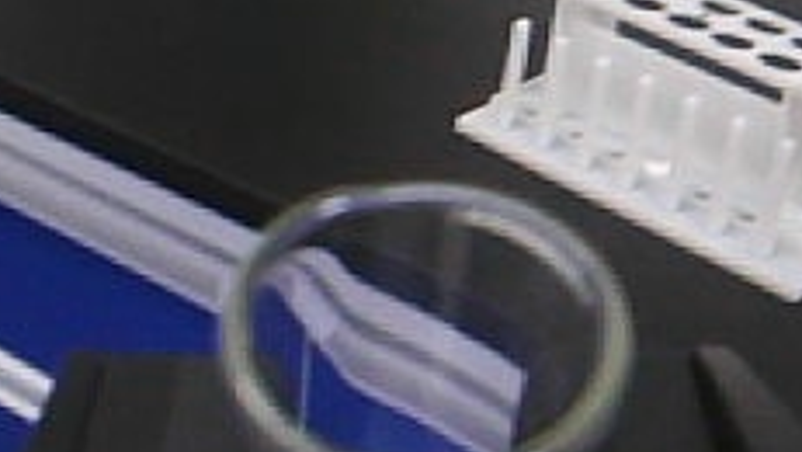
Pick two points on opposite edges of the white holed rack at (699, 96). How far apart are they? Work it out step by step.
Physical span: about 13.4 cm
Edges: (646, 226), (739, 1)
Span in pixels = sqrt((739 - 646)^2 + (226 - 1)^2) = 243 px
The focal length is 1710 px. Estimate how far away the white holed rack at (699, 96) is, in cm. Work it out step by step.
Depth = focal length * physical span / span in pixels = 1710 * 13.4 / 243 = 94.3 cm
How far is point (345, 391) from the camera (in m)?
0.10
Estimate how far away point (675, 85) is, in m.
0.93
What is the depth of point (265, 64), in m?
1.02
